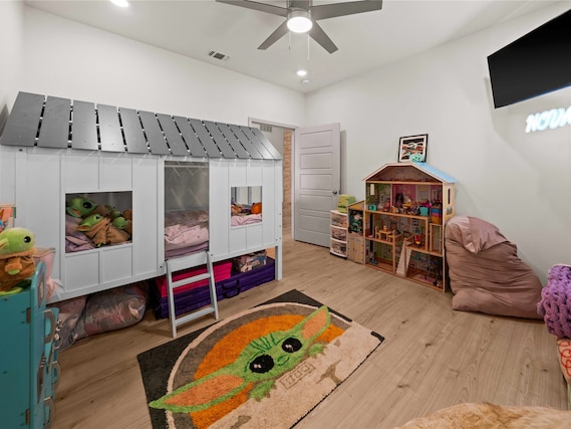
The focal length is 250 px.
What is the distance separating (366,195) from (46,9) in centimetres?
407

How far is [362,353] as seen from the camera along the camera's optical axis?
1778 mm

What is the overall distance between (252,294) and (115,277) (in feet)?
4.10

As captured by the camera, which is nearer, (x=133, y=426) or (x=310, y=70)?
(x=133, y=426)

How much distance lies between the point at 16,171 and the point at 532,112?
14.2 feet

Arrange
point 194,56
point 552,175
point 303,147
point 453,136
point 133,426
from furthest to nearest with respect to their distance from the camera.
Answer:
point 303,147, point 194,56, point 453,136, point 552,175, point 133,426

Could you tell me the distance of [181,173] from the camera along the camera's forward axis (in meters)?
2.96

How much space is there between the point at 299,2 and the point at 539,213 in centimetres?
310

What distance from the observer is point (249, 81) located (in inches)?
160

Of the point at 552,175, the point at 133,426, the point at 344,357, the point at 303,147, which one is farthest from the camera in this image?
the point at 303,147

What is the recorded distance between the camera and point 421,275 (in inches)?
121

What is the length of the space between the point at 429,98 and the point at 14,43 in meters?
4.26

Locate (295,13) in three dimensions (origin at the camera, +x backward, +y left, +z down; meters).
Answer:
(-2.19, -0.10, -1.76)

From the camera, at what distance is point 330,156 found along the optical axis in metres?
4.24

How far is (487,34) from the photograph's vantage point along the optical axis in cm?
261

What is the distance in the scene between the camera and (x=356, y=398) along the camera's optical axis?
56.4 inches

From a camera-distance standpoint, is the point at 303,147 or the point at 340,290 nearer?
the point at 340,290

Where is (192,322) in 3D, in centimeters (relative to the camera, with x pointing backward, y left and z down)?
(-225, 82, 95)

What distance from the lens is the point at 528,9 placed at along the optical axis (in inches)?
90.4

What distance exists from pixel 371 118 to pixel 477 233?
7.49ft

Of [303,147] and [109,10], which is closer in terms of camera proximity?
[109,10]

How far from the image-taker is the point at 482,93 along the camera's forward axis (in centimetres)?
269

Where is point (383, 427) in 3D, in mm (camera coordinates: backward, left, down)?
(-1248, -508, 1091)
